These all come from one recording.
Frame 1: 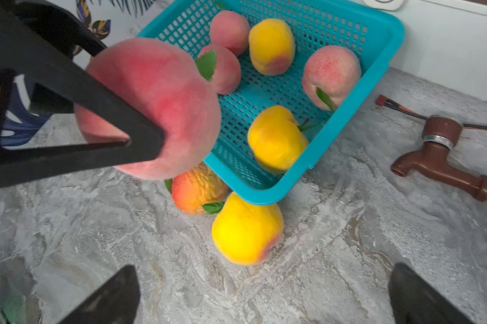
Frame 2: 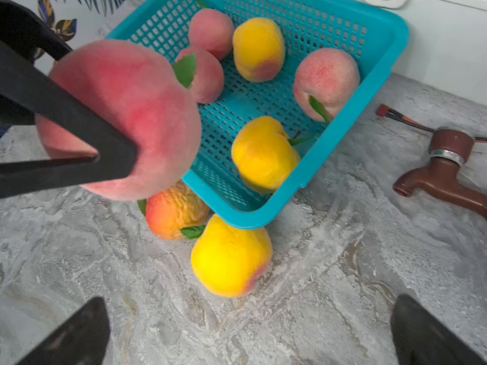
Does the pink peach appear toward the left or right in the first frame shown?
left
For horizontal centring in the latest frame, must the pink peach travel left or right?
right
